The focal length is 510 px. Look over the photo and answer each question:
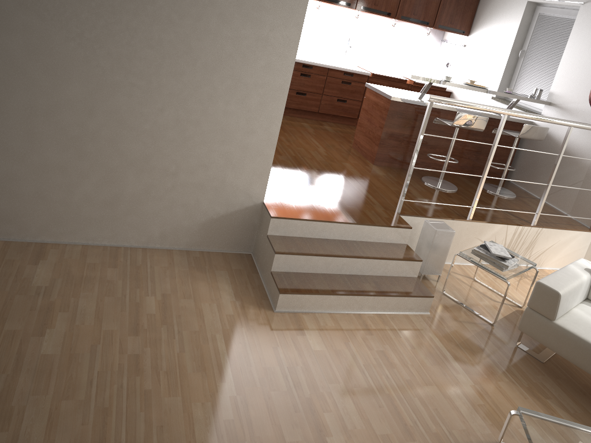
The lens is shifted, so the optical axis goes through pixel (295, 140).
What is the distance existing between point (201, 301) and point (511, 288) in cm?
279

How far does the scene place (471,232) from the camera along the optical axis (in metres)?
4.63

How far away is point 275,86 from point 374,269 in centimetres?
156

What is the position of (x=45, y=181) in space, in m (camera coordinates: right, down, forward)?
(-1.68, 0.28, 3.40)

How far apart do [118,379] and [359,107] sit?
5.31 m

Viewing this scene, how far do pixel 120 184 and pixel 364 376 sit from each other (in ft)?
6.69

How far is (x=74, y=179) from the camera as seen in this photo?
11.3ft

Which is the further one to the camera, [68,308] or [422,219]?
[422,219]

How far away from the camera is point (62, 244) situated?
3552 millimetres

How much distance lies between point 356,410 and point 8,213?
255 centimetres

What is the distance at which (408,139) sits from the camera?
18.5 feet

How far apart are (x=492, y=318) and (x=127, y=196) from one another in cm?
290

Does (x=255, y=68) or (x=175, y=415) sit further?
(x=255, y=68)

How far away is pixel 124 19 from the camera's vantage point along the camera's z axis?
3.22 m

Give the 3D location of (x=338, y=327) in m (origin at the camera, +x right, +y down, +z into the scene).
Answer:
(0.28, 1.24, 3.34)

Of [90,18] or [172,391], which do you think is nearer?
[172,391]

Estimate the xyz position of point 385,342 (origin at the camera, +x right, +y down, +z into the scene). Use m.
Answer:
(0.59, 1.32, 3.31)

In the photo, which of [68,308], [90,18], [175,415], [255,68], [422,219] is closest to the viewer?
[175,415]

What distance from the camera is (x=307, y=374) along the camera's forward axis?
9.36ft

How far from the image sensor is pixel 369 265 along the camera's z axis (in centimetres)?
378

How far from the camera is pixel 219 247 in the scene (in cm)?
393

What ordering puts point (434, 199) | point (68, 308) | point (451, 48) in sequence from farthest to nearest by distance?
point (451, 48), point (434, 199), point (68, 308)

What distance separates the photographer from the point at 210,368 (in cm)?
273
